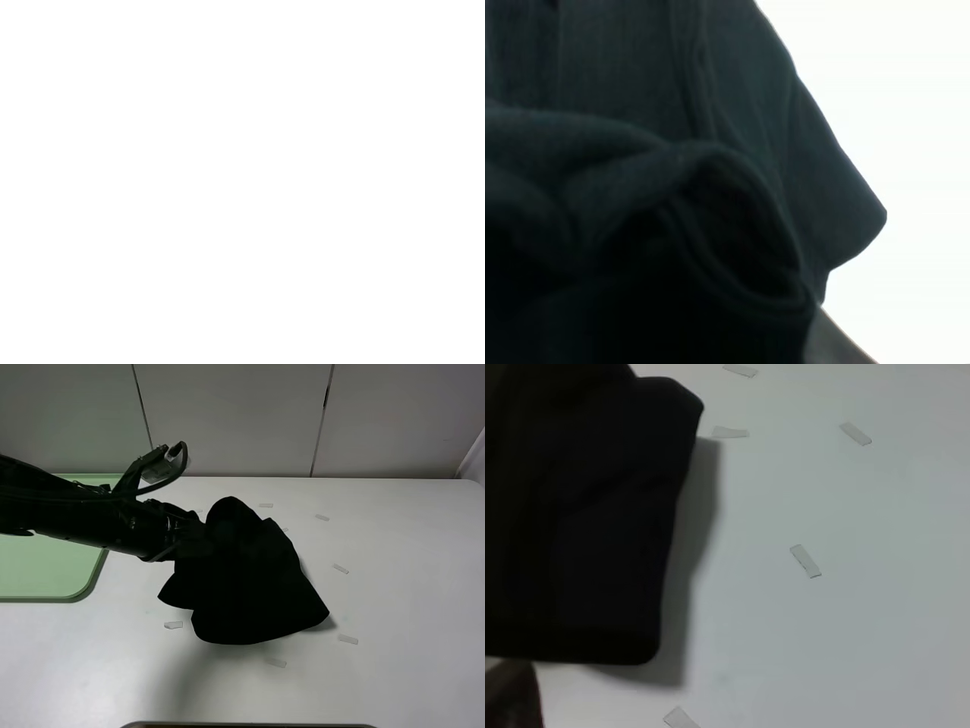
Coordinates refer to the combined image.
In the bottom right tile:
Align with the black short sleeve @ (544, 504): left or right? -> I'm going with left.
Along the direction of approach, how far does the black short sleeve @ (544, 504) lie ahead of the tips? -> 31.7cm.
